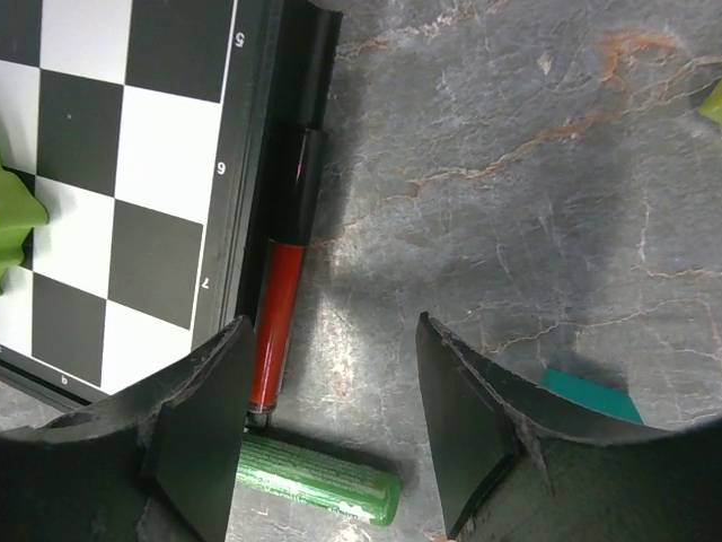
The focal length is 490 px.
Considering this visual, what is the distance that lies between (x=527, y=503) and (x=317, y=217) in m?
0.126

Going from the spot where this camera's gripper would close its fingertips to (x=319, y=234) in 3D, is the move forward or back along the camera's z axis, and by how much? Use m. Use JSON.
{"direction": "forward", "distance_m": 0.026}

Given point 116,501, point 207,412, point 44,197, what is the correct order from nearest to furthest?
point 116,501 < point 207,412 < point 44,197

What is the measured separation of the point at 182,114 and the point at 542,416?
12.4 centimetres

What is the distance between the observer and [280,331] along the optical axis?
0.168 metres

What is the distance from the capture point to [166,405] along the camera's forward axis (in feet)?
0.262

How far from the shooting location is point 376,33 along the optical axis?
0.156 metres

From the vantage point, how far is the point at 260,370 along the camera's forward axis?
0.172m

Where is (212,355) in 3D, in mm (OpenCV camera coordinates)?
(-33, 19, 108)

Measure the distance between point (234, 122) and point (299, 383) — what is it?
10.1cm

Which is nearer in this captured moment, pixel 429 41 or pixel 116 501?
pixel 116 501

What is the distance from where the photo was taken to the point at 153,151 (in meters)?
0.147

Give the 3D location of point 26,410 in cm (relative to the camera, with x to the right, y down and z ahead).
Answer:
(-17.5, 7.3, 24.5)

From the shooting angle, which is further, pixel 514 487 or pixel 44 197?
pixel 44 197

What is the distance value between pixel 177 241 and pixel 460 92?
99 mm

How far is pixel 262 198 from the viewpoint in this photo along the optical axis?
0.144 m

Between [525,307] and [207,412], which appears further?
[525,307]

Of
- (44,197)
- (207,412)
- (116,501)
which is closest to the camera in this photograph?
(116,501)

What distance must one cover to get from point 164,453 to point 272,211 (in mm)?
94

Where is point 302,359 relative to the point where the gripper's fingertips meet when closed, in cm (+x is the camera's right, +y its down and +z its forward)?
(-1.4, 1.7, 3.7)

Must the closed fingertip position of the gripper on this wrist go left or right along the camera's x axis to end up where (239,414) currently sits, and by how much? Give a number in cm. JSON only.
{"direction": "left", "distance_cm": 2.4}

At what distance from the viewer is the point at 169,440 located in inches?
2.98

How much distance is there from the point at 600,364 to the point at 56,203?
18.6cm

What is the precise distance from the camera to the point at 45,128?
0.521ft

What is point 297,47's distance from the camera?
0.467 ft

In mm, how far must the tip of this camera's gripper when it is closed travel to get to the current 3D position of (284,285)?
27

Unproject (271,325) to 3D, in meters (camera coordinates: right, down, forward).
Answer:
(-0.031, 0.019, 0.166)
